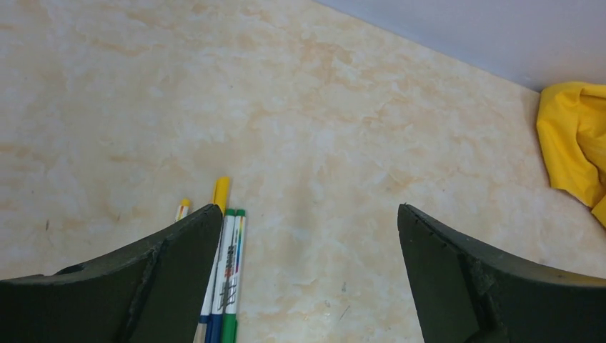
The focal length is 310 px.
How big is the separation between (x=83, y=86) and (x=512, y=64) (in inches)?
24.74

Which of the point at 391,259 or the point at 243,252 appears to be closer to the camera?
the point at 243,252

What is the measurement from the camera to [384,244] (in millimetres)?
367

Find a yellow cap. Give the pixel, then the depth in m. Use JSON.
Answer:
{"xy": [222, 191], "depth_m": 0.321}

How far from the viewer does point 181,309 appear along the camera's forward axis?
104 millimetres

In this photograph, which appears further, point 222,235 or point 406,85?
point 406,85

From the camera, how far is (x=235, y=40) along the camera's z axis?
396 mm

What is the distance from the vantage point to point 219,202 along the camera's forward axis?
0.318 m

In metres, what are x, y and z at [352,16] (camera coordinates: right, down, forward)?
(0.069, -0.240, 0.476)

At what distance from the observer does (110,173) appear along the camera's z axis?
30.2 centimetres

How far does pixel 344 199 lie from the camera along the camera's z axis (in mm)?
370

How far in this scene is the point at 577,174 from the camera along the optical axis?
1.634ft

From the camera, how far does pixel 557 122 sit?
49.4cm

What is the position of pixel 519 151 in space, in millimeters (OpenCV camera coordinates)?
(339, -33, 491)

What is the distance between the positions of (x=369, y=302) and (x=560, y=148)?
422 millimetres

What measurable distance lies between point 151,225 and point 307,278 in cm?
16.6

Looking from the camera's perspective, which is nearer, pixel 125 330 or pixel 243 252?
pixel 125 330

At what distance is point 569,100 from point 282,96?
46.5 cm
